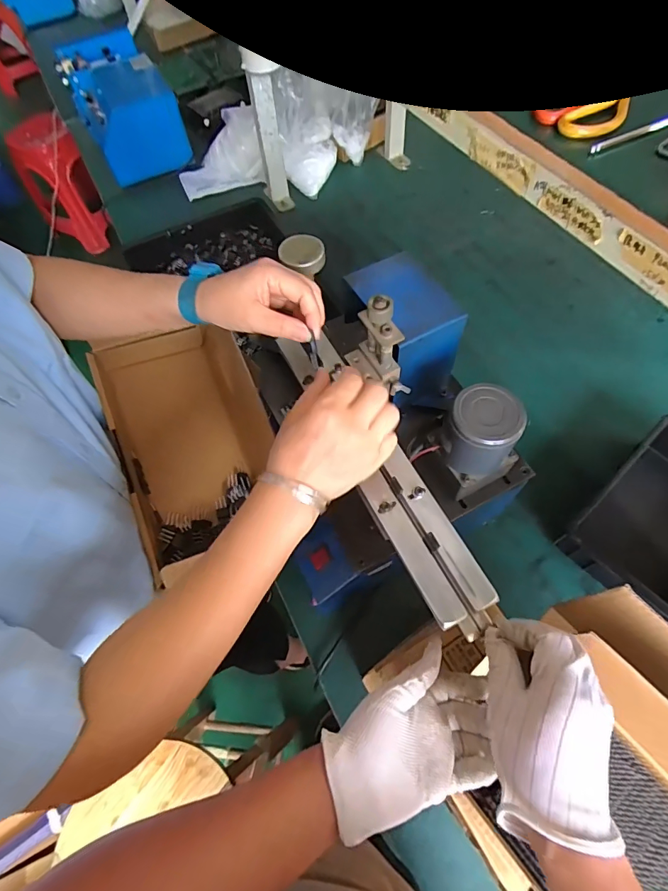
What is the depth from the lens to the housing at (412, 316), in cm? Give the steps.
Edge pixels: (378, 261), (442, 404)
Real size across the line of sight ≈ 20.7 cm
Apparent size = √((442 - 378)² + (404 - 261)²) = 157 px
Focal length ≈ 430 px
Distance from the camera = focal length · real size / apparent size = 430 · 20.7 / 157 = 56.7 cm
